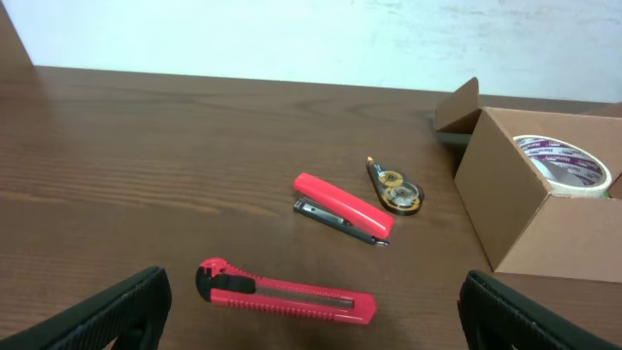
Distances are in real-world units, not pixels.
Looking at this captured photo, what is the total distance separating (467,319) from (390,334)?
0.17 meters

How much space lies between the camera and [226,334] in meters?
0.23

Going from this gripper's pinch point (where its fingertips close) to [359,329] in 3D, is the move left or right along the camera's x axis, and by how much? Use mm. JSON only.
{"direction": "right", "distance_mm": 36}

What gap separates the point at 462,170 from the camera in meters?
0.37

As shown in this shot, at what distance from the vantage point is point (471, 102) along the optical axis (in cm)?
36.2

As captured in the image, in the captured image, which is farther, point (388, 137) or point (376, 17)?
point (376, 17)

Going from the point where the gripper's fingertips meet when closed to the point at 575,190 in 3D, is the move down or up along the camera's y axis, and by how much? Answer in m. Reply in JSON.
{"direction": "up", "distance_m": 0.022}

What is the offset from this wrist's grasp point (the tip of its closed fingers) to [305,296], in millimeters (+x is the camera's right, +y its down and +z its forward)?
(-5, 61, 154)

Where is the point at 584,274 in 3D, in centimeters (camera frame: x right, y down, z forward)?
(24.2, 8.8, 27.8)

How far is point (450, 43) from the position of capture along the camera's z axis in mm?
543

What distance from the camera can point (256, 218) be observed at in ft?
1.05

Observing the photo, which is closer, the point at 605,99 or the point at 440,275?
the point at 440,275

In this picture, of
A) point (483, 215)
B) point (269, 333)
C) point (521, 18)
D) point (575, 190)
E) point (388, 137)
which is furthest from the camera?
point (521, 18)

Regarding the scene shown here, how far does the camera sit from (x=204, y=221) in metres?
0.32

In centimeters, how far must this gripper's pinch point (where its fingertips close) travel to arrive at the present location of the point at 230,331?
17.0

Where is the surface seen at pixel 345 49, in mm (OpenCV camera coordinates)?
(56, -224, 556)

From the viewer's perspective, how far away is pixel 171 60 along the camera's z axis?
58.0cm

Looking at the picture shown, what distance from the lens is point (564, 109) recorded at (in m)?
0.57

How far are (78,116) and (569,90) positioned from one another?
83.9 cm

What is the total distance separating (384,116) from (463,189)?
0.20m

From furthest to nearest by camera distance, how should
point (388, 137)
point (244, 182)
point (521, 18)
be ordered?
point (521, 18) → point (388, 137) → point (244, 182)

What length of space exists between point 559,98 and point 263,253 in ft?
2.10

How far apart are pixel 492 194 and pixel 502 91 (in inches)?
15.45

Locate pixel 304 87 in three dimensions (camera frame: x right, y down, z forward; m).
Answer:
(-0.016, -0.163, 0.579)

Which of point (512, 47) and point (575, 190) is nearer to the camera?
point (575, 190)

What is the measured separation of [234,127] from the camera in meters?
0.46

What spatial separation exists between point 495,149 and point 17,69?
2.580 ft
